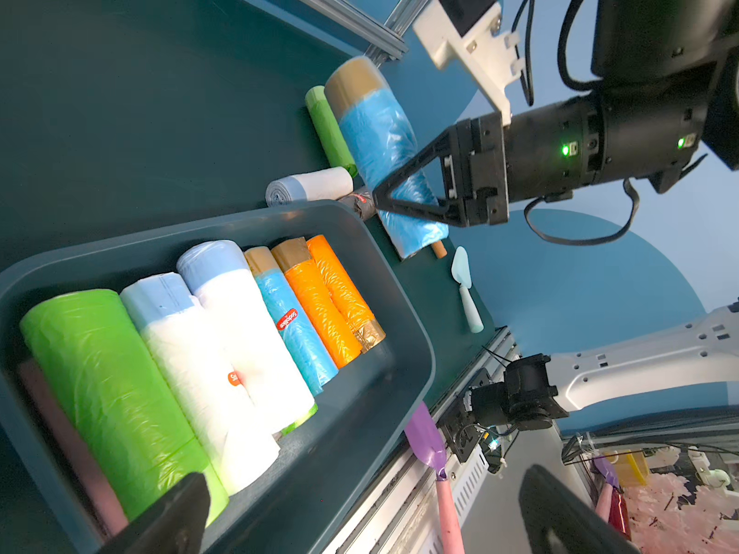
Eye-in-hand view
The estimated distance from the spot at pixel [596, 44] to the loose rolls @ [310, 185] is 30.0cm.
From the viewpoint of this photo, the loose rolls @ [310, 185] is 40.8cm away.
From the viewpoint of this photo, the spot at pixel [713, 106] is 17.5cm away.
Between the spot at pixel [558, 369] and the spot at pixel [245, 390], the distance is 41.9cm.
